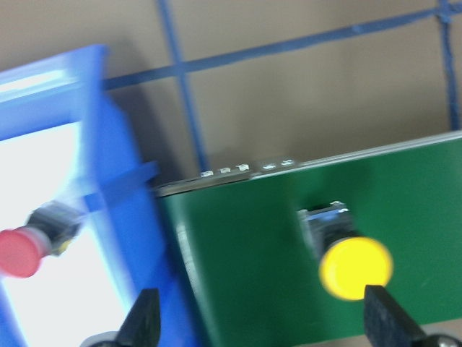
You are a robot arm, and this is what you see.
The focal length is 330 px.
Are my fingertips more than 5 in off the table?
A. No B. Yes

B.

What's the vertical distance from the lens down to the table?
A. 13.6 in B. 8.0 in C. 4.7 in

A.

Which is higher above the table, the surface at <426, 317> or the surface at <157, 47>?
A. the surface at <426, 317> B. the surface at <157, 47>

A.

